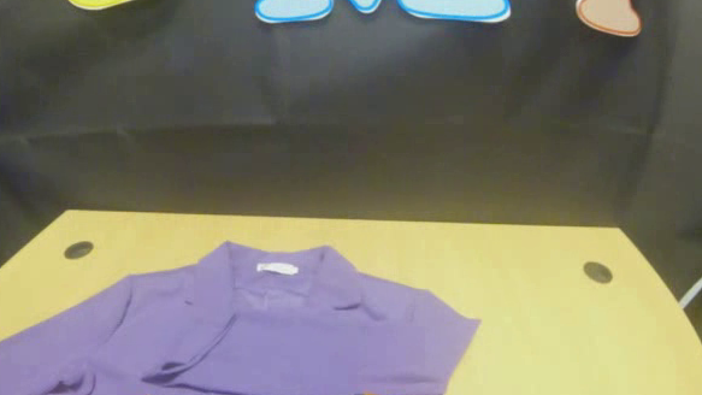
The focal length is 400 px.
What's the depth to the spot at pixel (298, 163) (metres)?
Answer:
That's 0.583 m.
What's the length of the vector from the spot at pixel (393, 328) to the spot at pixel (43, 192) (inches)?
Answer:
Estimated: 31.1 in.
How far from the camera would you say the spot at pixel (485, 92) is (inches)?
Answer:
Somewhere near 20.1 in.
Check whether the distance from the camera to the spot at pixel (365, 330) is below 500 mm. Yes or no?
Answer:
yes
